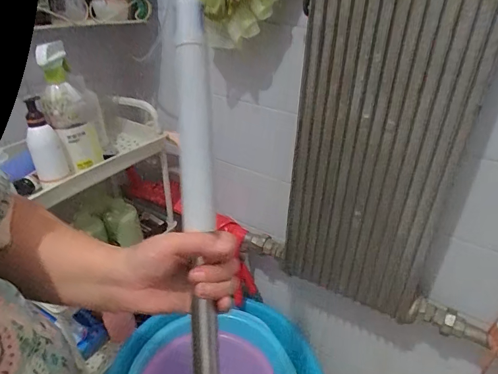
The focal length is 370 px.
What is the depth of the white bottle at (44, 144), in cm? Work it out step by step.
Endpoints: (29, 97), (56, 180)
Physical size: about 14.3 cm
Size in pixels = sqrt((56 - 29)^2 + (180 - 97)^2) = 87 px
Depth = focal length * physical size / size in pixels = 370 * 14.3 / 87 = 60.8 cm
